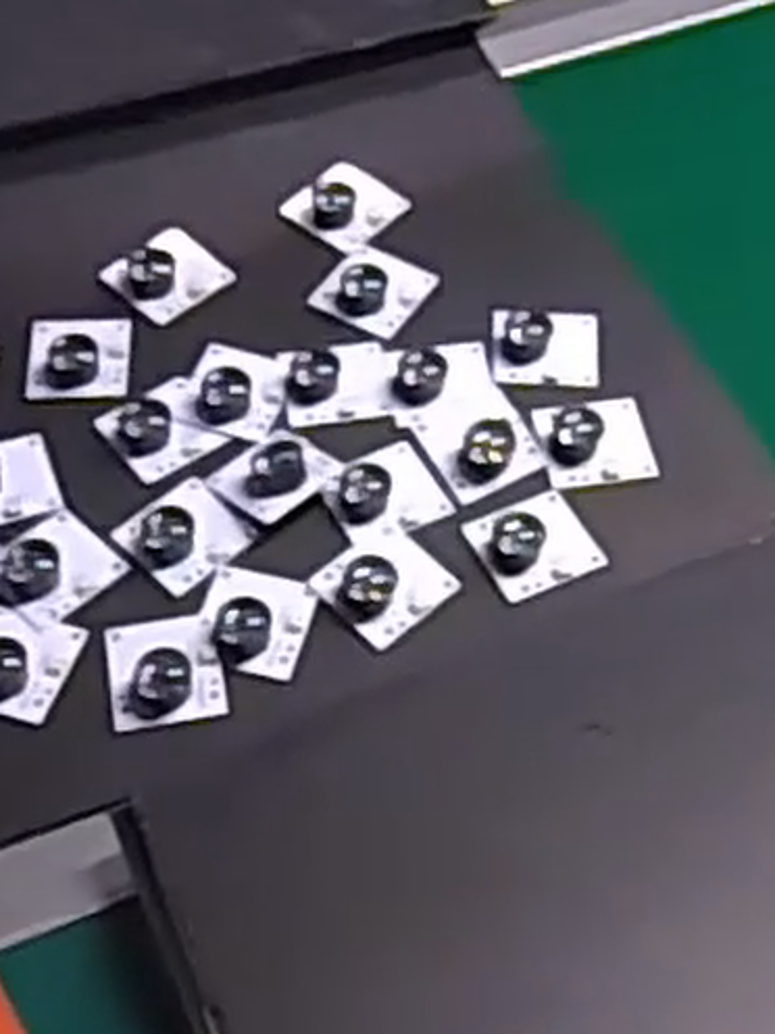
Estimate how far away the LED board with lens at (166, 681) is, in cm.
65.7
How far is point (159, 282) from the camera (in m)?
0.772
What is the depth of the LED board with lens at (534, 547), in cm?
69.6
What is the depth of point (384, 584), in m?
0.671
